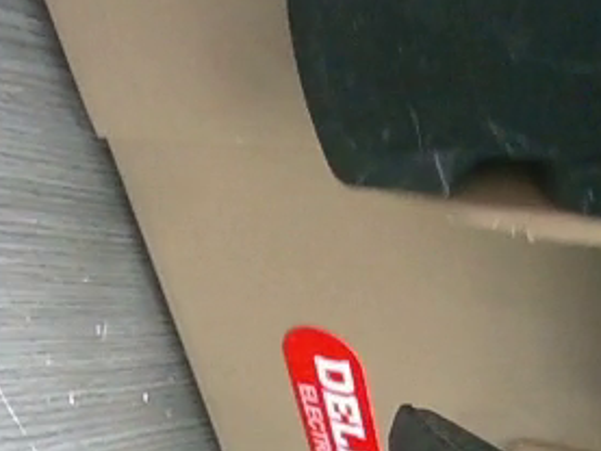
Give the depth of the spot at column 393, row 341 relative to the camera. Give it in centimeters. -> 21.5 centimeters
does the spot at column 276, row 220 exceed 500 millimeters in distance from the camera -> no
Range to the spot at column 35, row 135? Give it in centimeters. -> 22.2 centimeters
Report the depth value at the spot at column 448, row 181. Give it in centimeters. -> 13.8 centimeters
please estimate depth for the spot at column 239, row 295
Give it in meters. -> 0.243 meters
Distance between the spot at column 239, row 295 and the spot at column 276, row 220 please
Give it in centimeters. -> 3.6 centimeters
